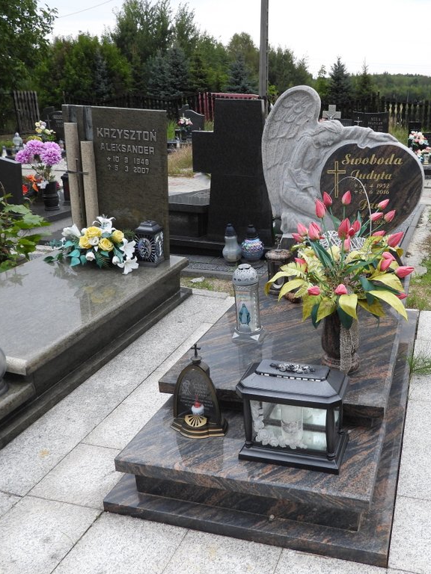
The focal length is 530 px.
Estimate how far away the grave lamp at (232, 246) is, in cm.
403.2
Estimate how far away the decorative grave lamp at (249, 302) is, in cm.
239.5
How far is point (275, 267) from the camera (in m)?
2.896
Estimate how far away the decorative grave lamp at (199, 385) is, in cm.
192.2
